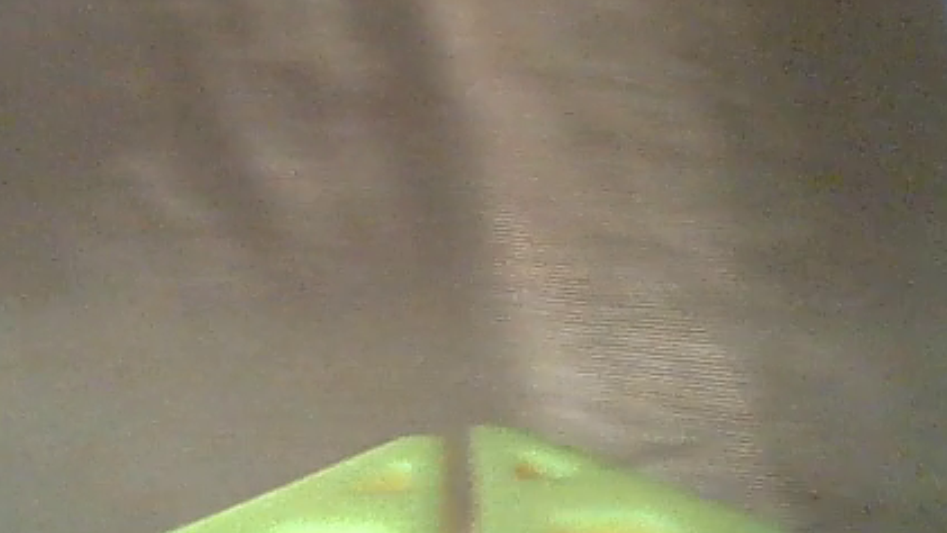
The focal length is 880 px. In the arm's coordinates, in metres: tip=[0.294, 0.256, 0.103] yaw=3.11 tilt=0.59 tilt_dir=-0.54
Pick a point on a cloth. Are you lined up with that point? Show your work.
Cloth: pixel (403, 115)
Going straight down, the gripper lands at: (674, 267)
Error right in the picture: about -0.053 m
Error up in the picture: about 0.026 m
Picture right, in the arm's axes = (cos(yaw), sin(yaw)) = (cos(3.11), sin(3.11)) = (-1.000, 0.032)
Picture up, in the arm's axes = (-sin(yaw), cos(yaw)) = (-0.032, -1.000)
Move = error right * picture right + error up * picture up = -0.053 * (-1.000, 0.032) + 0.026 * (-0.032, -1.000) = (0.052, -0.028) m
New position = tip + move = (0.294, 0.256) + (0.052, -0.028) = (0.346, 0.228) m
Distance to move = sqrt(0.052^2 + (-0.028)^2) = 0.059 m
Lined up (within 0.02 m)? 0.059 >= 0.02, so no
